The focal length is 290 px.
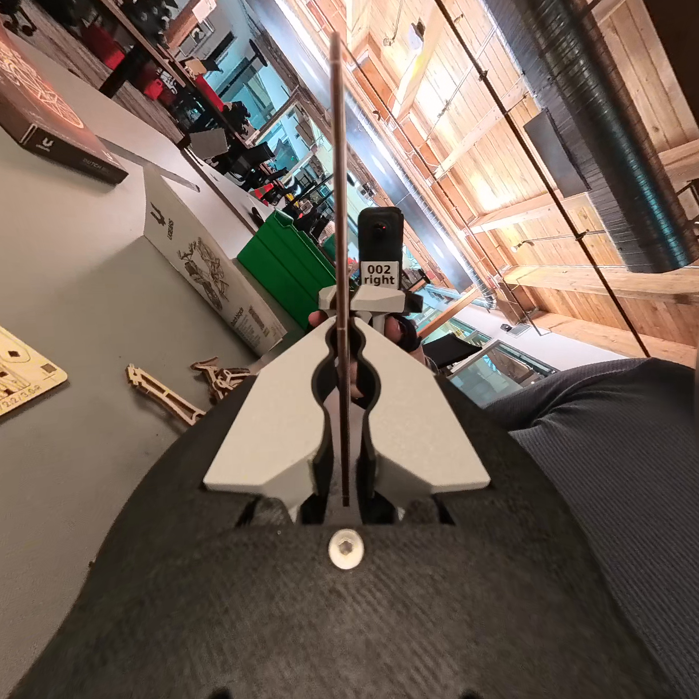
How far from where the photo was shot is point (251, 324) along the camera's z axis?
0.897ft

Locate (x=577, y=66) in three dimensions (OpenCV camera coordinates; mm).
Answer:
(1416, -1759, 1820)

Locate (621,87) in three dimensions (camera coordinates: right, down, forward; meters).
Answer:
(1.706, -1.642, 1.841)

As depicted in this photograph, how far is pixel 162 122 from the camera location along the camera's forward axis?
4290mm

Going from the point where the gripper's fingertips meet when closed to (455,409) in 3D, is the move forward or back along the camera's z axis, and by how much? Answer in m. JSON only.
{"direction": "back", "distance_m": 0.069}

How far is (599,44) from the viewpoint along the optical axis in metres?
1.775

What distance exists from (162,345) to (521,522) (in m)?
0.225

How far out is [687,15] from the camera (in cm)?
148.4

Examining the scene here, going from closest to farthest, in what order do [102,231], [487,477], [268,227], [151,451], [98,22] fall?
[487,477]
[151,451]
[102,231]
[268,227]
[98,22]

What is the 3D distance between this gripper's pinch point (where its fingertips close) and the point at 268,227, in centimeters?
37.7

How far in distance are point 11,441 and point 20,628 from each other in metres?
0.060

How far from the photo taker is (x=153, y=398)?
17.0 cm

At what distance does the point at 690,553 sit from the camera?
185 millimetres

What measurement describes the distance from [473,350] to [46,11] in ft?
18.621

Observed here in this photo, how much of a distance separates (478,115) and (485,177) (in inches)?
41.76

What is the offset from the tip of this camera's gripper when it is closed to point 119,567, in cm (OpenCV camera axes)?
(-4.0, 5.3, -10.1)

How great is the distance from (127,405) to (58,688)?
0.463 feet

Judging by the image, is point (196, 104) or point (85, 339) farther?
point (196, 104)

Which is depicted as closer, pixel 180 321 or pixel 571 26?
pixel 180 321

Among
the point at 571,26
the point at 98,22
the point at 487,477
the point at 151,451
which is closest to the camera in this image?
the point at 487,477

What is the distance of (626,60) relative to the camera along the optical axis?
7.502ft

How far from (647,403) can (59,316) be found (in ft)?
1.499

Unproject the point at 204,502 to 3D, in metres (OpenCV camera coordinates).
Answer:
(-0.030, 0.032, 0.061)

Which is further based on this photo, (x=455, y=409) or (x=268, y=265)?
(x=268, y=265)

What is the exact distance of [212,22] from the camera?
4.943m

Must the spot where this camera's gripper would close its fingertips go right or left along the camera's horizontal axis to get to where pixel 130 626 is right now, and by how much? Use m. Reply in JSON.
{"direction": "left", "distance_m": 0.031}

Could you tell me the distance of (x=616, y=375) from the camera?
1.051 ft
